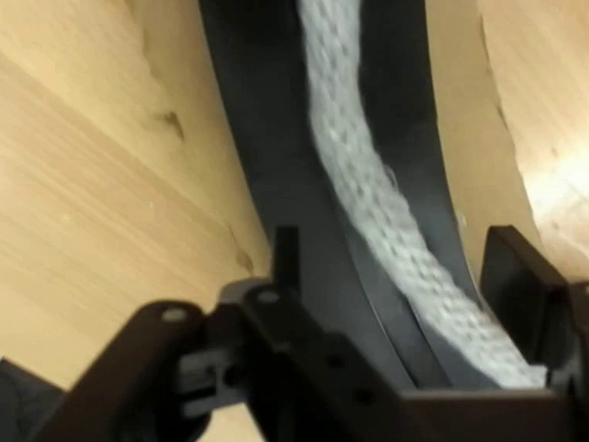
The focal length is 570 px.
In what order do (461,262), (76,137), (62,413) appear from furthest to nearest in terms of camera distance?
(76,137) > (461,262) > (62,413)

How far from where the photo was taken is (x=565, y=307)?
125 mm

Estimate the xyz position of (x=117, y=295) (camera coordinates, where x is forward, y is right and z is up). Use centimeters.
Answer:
(27.5, -8.6, -3.6)

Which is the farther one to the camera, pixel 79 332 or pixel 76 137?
pixel 79 332

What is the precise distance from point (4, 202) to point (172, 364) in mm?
183

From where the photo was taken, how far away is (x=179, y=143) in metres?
0.247

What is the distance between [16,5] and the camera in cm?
21.6

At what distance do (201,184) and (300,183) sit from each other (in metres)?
0.089

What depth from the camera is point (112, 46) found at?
0.744ft

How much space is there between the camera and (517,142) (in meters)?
0.270

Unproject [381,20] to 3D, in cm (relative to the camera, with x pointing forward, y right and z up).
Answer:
(16.1, 2.4, 5.6)

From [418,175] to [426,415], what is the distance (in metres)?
0.107

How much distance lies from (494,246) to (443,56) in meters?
0.063

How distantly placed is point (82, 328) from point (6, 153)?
0.092m

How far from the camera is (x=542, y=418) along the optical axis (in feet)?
0.289

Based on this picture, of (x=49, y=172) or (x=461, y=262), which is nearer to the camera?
(x=461, y=262)

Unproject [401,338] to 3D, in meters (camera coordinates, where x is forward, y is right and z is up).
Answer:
(0.211, 0.040, -0.044)

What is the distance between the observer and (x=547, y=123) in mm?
268

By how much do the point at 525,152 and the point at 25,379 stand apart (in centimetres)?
135.3

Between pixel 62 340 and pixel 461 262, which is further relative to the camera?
pixel 62 340

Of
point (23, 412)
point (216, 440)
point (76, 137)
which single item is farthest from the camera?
point (23, 412)

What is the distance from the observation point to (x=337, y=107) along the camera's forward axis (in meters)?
0.167

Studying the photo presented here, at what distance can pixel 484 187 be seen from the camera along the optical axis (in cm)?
21.2
